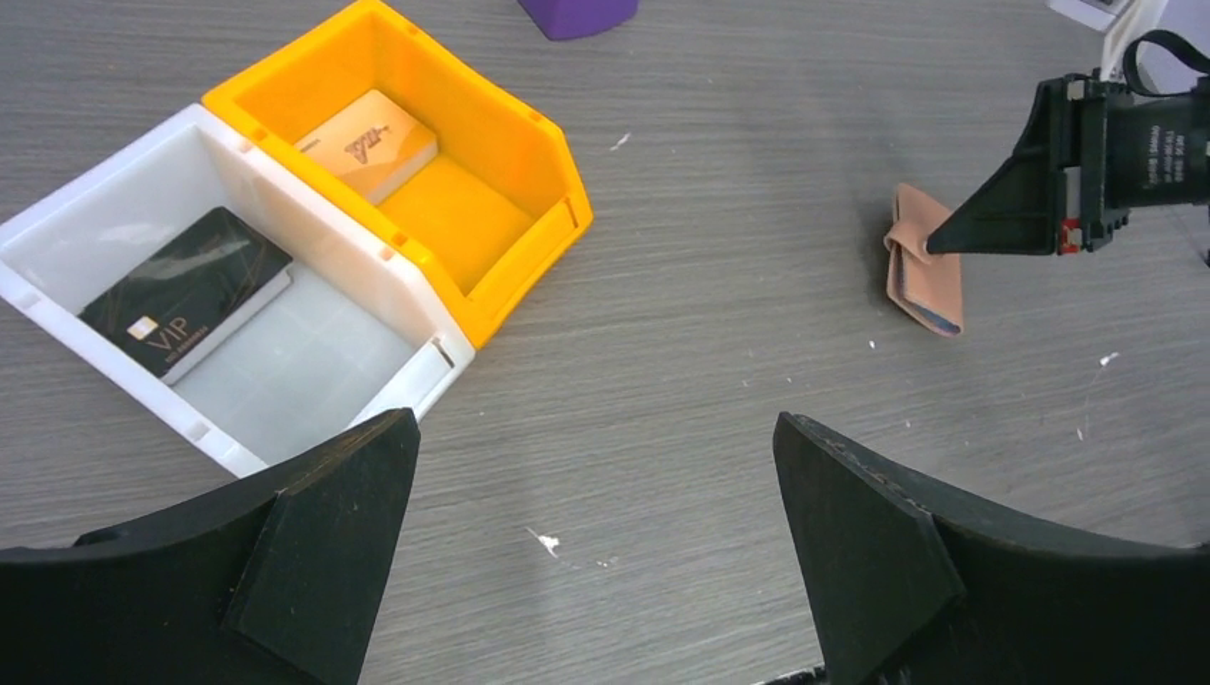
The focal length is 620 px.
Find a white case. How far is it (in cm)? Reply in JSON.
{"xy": [350, 350], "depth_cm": 35.5}
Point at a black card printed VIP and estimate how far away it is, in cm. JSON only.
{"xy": [166, 307], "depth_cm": 31.8}
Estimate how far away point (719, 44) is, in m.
0.533
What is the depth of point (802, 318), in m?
0.445
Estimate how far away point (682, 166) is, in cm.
47.1
